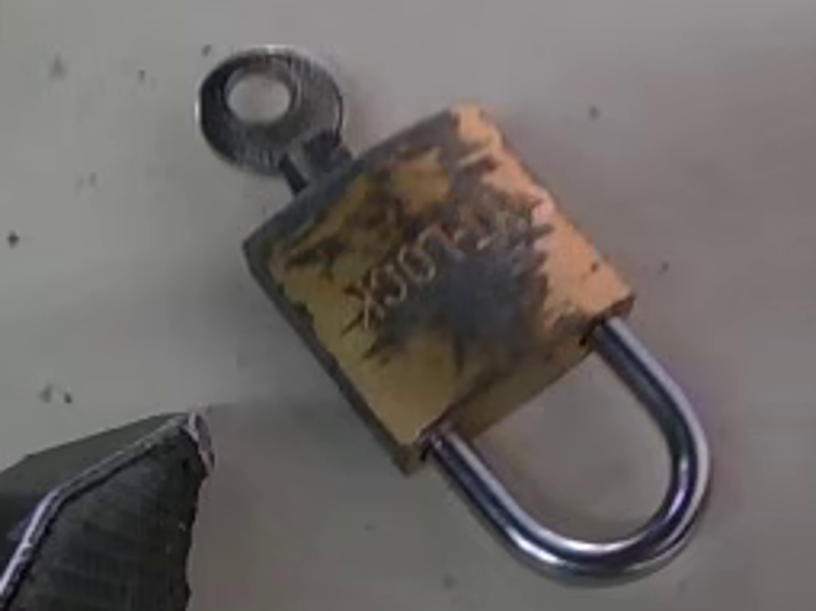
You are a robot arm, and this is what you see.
Input: Planning a pinch grasp on the little brass padlock located at column 420, row 260: how wide is it in inches?
Output: 0.9 in
Input: What is the true length of the little brass padlock located at column 420, row 260, not its size in pixels in inches?
Output: 2.3 in
Input: Depth to the little brass padlock located at column 420, row 260, please. In inches, please.
Output: 4.0 in
